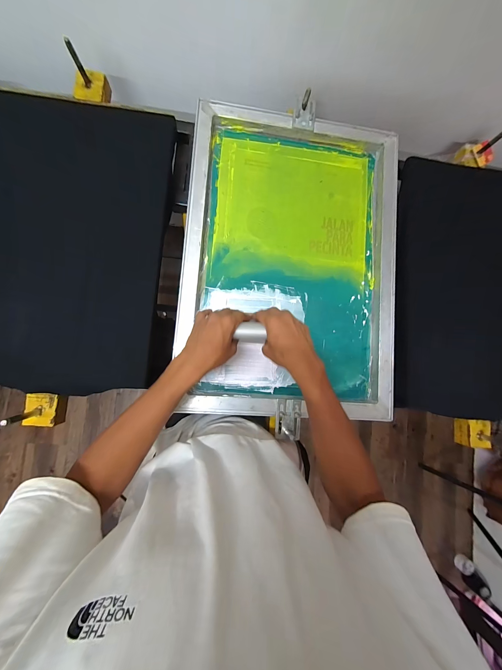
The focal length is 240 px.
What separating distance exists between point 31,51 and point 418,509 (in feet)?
8.729

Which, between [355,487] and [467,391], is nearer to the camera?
[355,487]

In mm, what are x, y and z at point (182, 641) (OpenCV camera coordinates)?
(-42, 189, 149)

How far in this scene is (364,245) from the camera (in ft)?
1.854

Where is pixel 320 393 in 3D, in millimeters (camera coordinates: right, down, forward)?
(99, 83, 342)

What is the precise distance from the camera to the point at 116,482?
0.306 m

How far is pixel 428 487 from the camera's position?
4.985 feet

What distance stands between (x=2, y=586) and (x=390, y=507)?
1.227ft

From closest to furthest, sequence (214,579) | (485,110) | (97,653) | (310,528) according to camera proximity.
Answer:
(97,653) < (214,579) < (310,528) < (485,110)

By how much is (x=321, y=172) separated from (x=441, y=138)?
51.8 centimetres

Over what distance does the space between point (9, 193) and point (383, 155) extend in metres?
0.806

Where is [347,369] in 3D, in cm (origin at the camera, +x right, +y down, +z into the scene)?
(21.6, 7.7, 54.0)

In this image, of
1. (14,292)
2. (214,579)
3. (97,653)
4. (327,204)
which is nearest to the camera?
(97,653)

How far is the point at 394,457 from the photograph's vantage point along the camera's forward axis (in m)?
1.433

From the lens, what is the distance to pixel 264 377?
0.514 metres

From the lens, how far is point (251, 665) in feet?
0.467

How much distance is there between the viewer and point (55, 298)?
0.486m

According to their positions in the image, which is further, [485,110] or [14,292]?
[485,110]

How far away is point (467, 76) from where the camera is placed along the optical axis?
637 mm

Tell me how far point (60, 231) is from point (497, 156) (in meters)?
1.136

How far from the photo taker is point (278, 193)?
21.84 inches

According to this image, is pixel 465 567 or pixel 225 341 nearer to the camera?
pixel 225 341

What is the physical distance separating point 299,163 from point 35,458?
1738 mm
